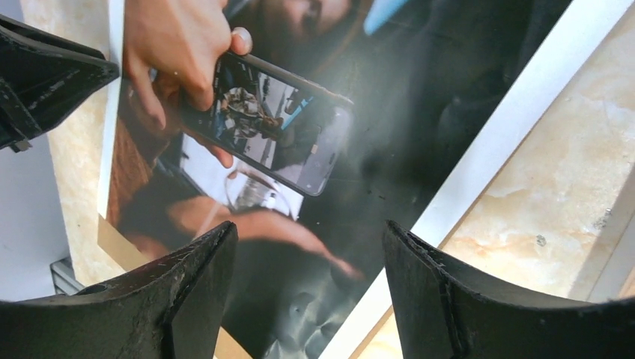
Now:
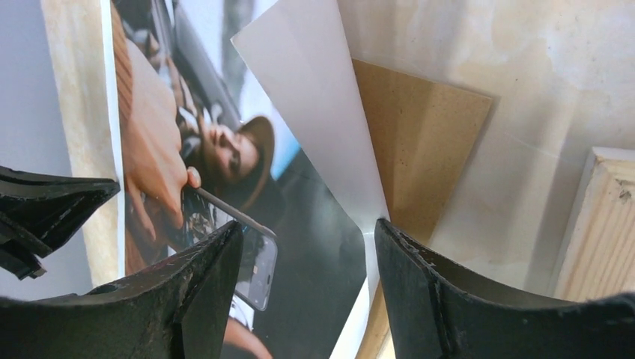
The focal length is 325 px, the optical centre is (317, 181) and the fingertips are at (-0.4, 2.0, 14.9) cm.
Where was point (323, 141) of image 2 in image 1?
out of view
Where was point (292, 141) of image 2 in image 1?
out of view
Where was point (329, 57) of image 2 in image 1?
out of view
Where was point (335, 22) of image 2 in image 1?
out of view
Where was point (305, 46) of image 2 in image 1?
out of view
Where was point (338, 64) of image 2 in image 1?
out of view
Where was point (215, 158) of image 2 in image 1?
[281, 12]
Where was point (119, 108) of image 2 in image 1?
out of view
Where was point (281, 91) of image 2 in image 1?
out of view
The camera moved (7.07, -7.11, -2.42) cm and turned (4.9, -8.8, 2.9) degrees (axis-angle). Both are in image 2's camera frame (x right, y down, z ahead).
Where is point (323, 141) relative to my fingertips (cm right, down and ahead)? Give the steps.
In image 1: out of view, so can't triangulate
Depth: about 14.8 cm
Right of the camera = (x - centre x) * depth / focal length = (323 - 317) * 14.8 / 325 = 0.3 cm
Down from the camera = (y - centre y) * depth / focal length = (141 - 181) * 14.8 / 325 = -1.8 cm
Offset = (right, down, depth) - fingertips = (0.3, -1.8, 14.8) - (-0.4, 2.0, 14.9) = (0.7, -3.8, -0.1) cm
Would the fingertips close on that exact spot? no
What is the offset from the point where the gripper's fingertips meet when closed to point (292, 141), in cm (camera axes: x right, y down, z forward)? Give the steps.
In image 1: out of view, so can't triangulate
Depth: about 17.5 cm
Right of the camera = (x - centre x) * depth / focal length = (292 - 317) * 17.5 / 325 = -1.3 cm
Down from the camera = (y - centre y) * depth / focal length = (141 - 181) * 17.5 / 325 = -2.2 cm
Offset = (right, down, depth) - fingertips = (-1.3, -2.2, 17.5) - (-0.4, 2.0, 14.9) = (-0.9, -4.2, 2.6) cm
Would the fingertips close on that exact spot? no
